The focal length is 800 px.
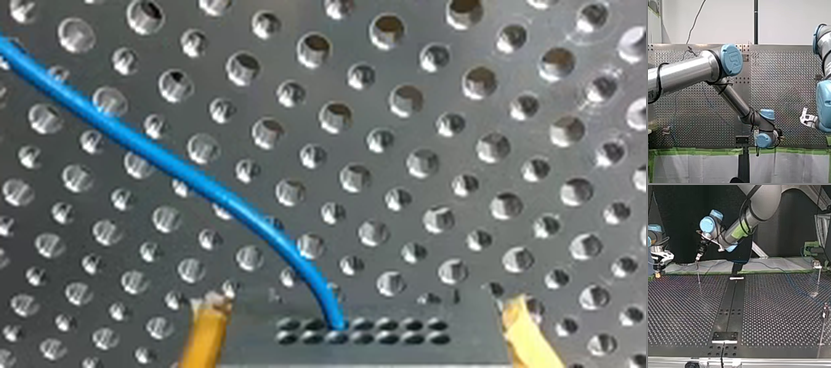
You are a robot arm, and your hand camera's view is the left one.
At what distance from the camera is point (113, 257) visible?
255mm

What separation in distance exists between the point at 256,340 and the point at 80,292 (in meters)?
0.172

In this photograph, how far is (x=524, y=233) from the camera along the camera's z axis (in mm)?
237

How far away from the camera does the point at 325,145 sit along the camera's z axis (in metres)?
0.228

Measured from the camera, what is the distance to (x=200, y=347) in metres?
0.117

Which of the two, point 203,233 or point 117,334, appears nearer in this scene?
point 203,233

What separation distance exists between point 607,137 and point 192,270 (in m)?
0.133

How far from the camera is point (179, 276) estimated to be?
0.257 meters

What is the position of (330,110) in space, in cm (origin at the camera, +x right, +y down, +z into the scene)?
(0.2, -2.1, 22.6)

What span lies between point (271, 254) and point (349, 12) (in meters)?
0.081

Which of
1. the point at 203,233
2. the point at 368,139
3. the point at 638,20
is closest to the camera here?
the point at 638,20

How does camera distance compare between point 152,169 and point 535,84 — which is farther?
point 152,169

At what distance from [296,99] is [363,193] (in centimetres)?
3.4

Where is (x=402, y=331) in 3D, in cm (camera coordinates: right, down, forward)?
(1.1, 2.1, 11.2)

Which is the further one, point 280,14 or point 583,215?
point 583,215

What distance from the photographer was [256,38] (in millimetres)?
213

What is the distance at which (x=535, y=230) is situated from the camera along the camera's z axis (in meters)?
0.237

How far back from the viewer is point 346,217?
0.786ft

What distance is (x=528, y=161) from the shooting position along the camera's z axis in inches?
8.85

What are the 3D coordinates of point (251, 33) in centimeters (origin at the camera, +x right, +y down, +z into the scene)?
(-1.9, -3.9, 21.2)

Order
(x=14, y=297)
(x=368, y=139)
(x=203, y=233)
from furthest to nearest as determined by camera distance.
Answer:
(x=14, y=297), (x=203, y=233), (x=368, y=139)

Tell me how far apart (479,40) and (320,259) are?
0.084 m

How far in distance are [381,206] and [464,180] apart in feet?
0.083
